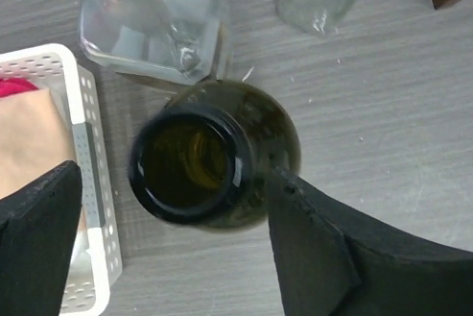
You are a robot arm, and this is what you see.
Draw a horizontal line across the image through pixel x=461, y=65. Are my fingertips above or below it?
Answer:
below
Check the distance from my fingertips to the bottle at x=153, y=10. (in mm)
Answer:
~68 mm
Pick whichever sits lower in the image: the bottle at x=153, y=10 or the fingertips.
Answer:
the fingertips
